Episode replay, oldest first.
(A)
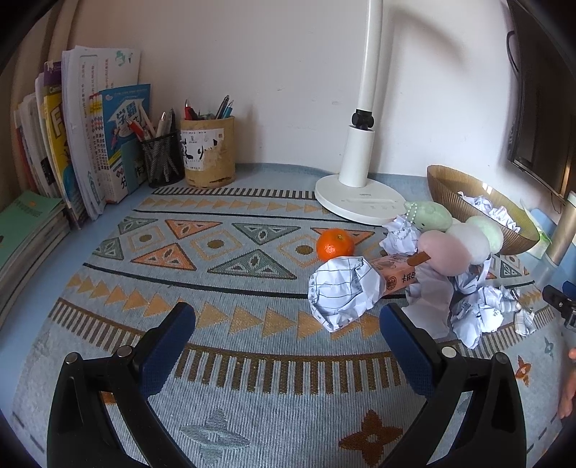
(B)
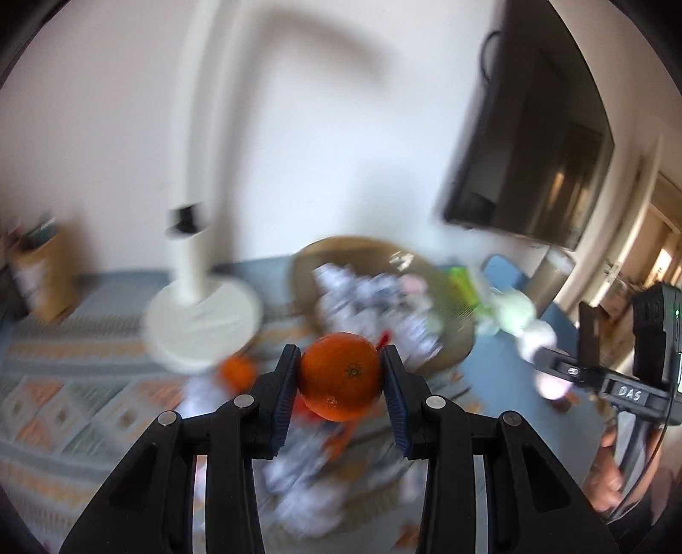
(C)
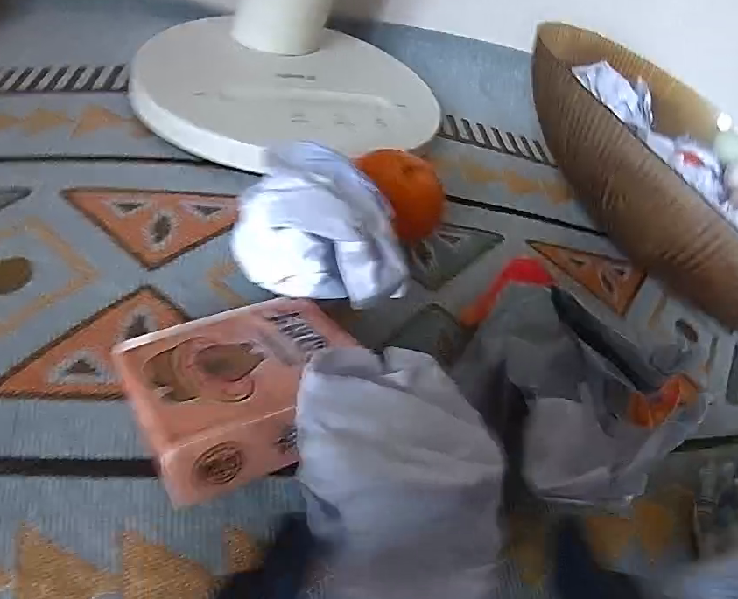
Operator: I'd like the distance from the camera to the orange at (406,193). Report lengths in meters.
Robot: about 0.189m
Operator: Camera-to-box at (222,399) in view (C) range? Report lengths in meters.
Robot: about 0.108m
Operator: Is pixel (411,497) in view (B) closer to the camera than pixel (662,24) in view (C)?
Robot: yes
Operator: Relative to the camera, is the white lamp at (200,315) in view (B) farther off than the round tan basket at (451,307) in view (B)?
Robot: no
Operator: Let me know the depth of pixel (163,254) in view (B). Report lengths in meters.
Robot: about 0.325m
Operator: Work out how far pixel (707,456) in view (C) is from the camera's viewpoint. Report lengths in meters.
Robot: about 0.185m
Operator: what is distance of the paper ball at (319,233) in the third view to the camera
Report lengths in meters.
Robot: about 0.134m
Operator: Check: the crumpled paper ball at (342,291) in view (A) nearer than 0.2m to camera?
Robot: yes
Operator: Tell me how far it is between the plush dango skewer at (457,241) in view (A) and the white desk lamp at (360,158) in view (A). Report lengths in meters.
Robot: about 0.221m
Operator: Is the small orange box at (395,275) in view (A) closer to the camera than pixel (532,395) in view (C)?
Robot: no
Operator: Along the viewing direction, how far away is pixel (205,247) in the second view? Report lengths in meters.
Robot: about 0.286m
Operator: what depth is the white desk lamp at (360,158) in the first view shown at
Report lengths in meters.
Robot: about 0.322m
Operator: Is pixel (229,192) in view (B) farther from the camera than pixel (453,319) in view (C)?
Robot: yes
